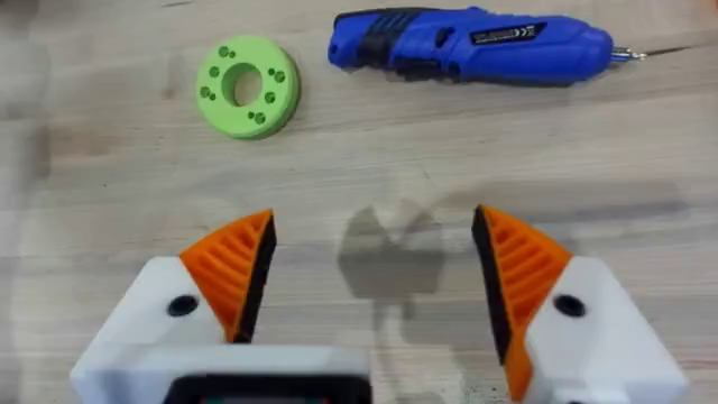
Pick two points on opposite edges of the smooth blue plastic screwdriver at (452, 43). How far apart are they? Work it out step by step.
Physical size ≈ 22.7 cm
Endpoints: (331, 39), (631, 49)
Apparent size = √((631 - 331)² + (49 - 39)²) = 300 px
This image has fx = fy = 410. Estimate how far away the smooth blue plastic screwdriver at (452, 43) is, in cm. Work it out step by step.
Distance from the camera = focal length × physical size / apparent size = 410 × 22.7 / 300 = 31.0 cm
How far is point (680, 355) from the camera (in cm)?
30.0
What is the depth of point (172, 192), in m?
0.380
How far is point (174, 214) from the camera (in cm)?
37.8
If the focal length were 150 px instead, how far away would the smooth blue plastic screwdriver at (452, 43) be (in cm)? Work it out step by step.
Distance from the camera = focal length × physical size / apparent size = 150 × 22.7 / 300 = 11.3 cm
